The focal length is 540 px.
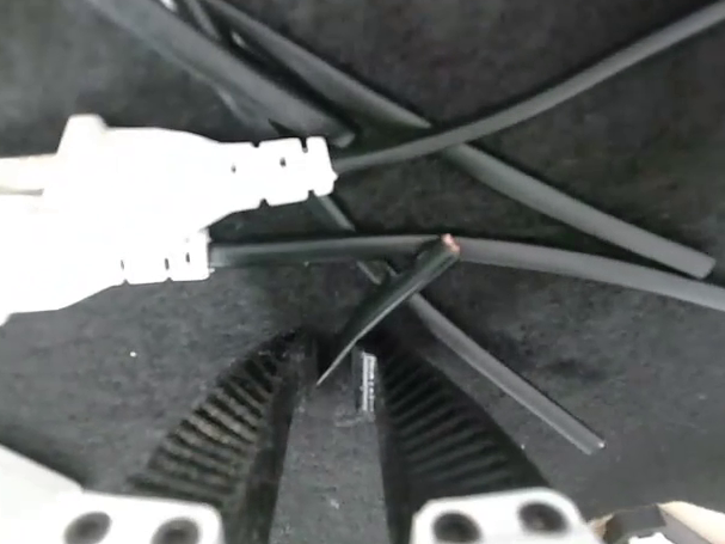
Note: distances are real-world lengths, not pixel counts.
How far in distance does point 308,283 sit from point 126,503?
1.85 inches

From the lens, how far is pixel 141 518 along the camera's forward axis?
0.074 meters

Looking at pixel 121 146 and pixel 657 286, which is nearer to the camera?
pixel 121 146

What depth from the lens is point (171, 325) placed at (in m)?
0.110

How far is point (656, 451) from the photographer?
5.69 inches

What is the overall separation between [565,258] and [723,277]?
3.7cm

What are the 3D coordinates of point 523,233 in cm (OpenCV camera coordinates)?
(2.9, -0.7, 9.9)

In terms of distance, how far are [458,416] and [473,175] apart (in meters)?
0.042

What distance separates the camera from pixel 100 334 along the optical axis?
110 mm

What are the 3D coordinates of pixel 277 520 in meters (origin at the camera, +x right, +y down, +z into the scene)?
(-0.024, 0.071, 0.157)

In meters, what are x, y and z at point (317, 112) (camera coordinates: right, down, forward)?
(-0.007, -0.024, 0.080)

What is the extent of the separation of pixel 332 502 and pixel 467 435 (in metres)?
0.074

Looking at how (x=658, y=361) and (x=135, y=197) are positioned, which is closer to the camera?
(x=135, y=197)

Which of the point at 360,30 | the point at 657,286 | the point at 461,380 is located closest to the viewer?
the point at 360,30

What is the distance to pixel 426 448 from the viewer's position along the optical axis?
9.1 cm

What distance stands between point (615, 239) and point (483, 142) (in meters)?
0.031

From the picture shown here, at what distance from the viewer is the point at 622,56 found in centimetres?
8.0

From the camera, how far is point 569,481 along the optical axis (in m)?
0.151

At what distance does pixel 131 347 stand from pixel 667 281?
4.20 inches

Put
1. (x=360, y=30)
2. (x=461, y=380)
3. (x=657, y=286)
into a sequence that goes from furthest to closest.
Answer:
(x=461, y=380)
(x=657, y=286)
(x=360, y=30)

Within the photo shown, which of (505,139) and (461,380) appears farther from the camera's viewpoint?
(461,380)

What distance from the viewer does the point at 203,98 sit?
81 millimetres

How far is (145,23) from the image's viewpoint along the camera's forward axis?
0.067m
